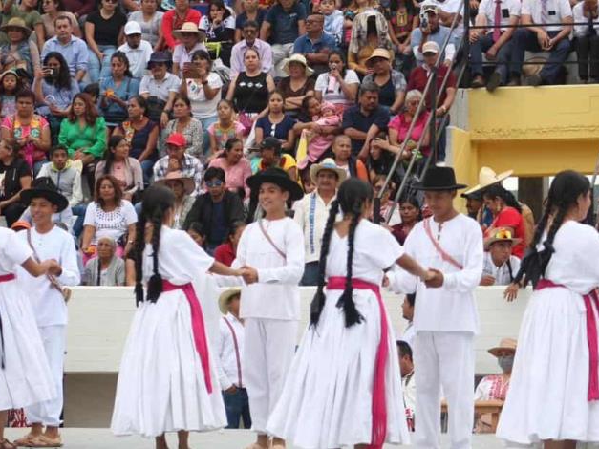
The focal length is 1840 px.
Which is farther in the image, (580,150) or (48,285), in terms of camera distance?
(580,150)

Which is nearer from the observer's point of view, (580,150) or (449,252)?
(449,252)

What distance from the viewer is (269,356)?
44.1 feet

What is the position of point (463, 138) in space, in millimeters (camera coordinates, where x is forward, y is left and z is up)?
(20987, -1873, 986)

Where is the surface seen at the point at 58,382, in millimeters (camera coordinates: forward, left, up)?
(13961, 1830, -1202)

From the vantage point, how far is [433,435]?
41.6ft

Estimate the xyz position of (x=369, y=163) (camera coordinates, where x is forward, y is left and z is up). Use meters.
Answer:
(20.35, -0.77, 0.67)

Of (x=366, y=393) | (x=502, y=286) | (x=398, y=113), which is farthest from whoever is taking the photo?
(x=398, y=113)

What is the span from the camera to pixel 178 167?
66.9ft

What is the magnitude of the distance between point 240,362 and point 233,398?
349mm

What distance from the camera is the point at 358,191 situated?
40.1 feet

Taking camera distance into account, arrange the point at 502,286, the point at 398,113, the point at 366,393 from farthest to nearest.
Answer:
1. the point at 398,113
2. the point at 502,286
3. the point at 366,393

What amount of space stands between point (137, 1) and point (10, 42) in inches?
80.0

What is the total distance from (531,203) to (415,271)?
1554cm

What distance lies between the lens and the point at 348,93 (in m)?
21.3

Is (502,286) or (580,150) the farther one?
(580,150)

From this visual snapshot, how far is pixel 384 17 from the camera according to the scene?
889 inches

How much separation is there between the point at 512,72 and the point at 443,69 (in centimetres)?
85

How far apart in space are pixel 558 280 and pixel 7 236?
3959 millimetres

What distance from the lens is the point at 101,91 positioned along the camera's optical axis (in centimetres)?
2284

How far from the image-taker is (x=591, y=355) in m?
12.0

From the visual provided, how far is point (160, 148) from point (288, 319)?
27.9 ft

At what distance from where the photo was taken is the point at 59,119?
2249 cm
